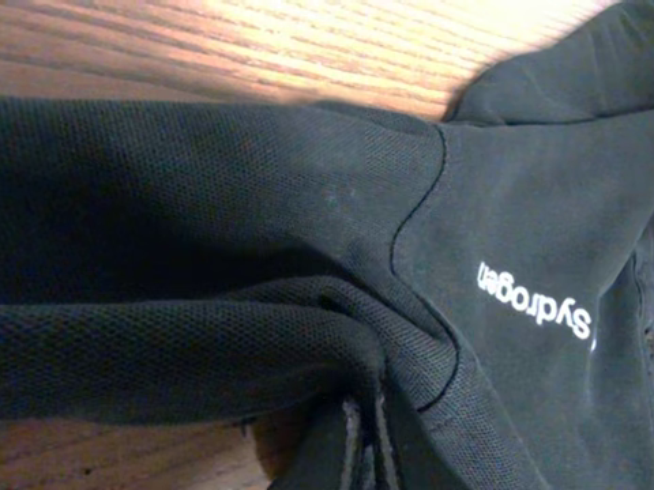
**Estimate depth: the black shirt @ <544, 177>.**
Looks like 0.208 m.

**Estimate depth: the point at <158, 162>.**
Looks like 0.106 m.

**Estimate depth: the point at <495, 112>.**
Looks like 0.201 m.

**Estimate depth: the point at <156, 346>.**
Looks like 0.090 m.

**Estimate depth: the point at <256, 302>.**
Looks like 0.108 m.

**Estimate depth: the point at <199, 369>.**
Looks like 0.096 m.

